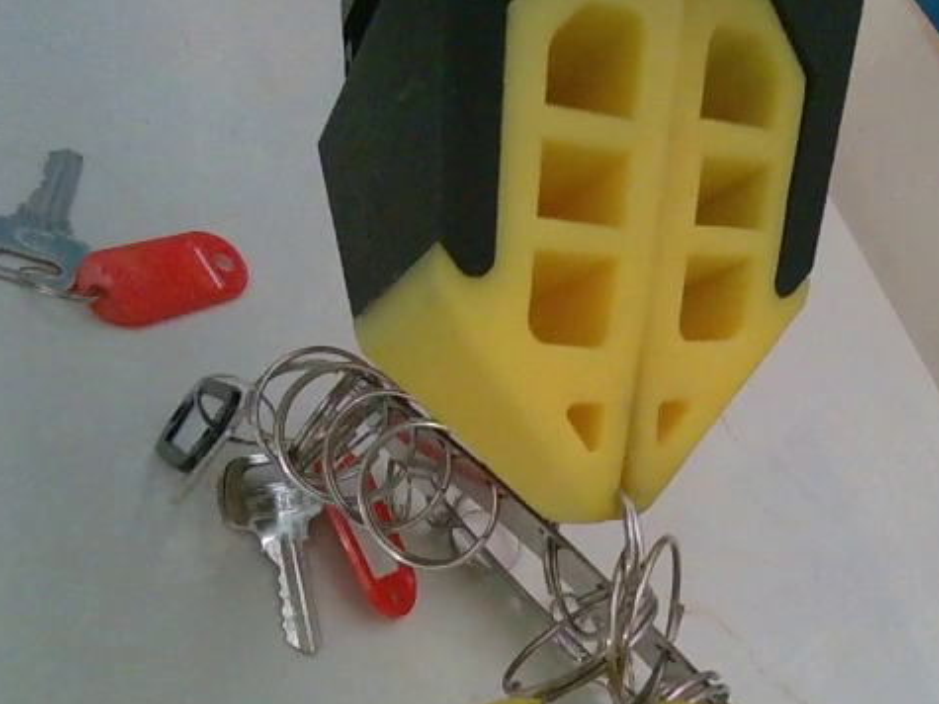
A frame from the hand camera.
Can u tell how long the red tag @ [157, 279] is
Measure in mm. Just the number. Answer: 44
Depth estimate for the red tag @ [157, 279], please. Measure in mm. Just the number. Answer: 209
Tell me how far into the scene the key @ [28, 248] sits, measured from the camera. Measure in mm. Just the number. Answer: 195
